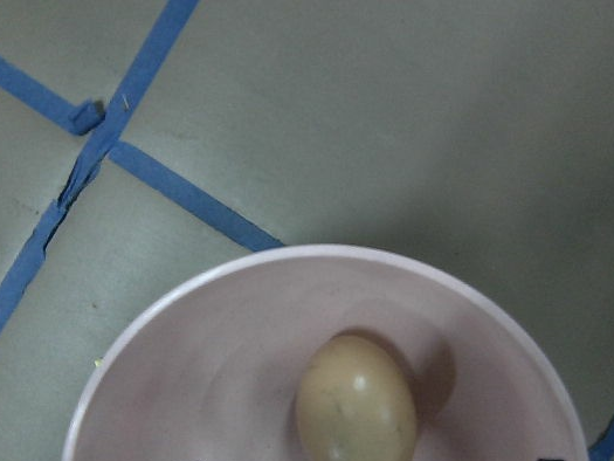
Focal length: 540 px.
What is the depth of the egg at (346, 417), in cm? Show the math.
Physical span ≈ 4.1 cm
Endpoints: (296, 417), (415, 417)
Span in the image = 415 - 296 = 119 px
Distance from the camera = focal length * physical span / span in the image = 540 * 4.1 / 119 = 18.6 cm
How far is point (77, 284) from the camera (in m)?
0.216
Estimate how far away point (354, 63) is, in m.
0.205
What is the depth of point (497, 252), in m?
0.213
